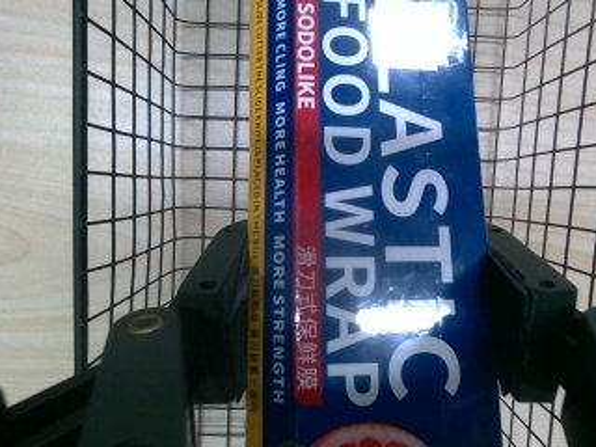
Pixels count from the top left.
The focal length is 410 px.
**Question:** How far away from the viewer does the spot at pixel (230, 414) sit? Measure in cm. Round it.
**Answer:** 19 centimetres

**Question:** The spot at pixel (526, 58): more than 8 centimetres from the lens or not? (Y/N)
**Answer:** Y

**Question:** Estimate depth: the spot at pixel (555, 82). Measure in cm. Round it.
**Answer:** 18 centimetres

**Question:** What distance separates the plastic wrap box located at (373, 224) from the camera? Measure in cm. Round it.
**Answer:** 7 centimetres

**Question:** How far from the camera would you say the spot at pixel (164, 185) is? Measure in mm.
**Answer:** 176 millimetres

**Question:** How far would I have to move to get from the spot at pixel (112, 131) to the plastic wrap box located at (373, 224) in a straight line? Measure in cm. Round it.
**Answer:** 8 centimetres

